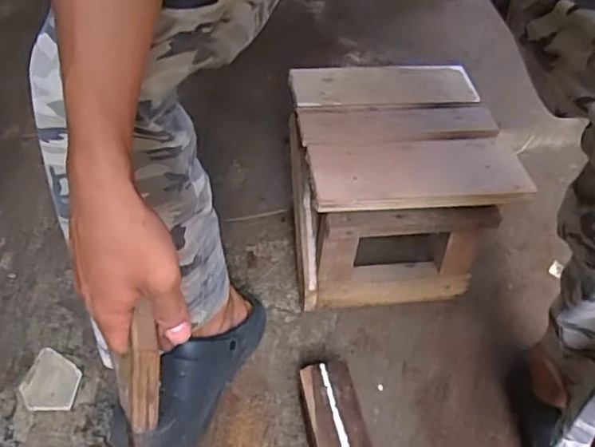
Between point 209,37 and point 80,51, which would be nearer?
point 80,51

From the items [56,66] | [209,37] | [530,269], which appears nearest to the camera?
[56,66]

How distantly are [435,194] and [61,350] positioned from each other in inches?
22.48

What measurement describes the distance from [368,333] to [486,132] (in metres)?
0.344

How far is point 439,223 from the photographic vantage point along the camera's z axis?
80.9 cm

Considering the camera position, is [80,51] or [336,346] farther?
[336,346]

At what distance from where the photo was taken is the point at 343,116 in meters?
0.859

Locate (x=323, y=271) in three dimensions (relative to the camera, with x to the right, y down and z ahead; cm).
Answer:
(3.8, 7.1, 87.8)

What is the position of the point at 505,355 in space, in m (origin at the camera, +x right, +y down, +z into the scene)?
(0.314, 0.200, 0.898)

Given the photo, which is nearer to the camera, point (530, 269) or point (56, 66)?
point (56, 66)

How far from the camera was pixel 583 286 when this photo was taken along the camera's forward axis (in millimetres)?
539

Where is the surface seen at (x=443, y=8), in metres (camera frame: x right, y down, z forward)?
(0.426, -0.625, 1.728)

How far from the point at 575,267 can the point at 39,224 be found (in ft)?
2.843

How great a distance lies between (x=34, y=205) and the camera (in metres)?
1.086

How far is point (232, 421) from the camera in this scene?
0.793 metres

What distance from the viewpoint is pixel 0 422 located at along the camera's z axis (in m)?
0.793

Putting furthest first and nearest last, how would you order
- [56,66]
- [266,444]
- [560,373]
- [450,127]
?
[450,127]
[266,444]
[560,373]
[56,66]

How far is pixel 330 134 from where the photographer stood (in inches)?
32.37

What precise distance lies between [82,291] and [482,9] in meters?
1.616

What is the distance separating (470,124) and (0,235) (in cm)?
80.6

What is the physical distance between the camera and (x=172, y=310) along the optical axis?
0.409 m

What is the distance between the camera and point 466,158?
0.810m

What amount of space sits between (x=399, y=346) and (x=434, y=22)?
1.098 metres
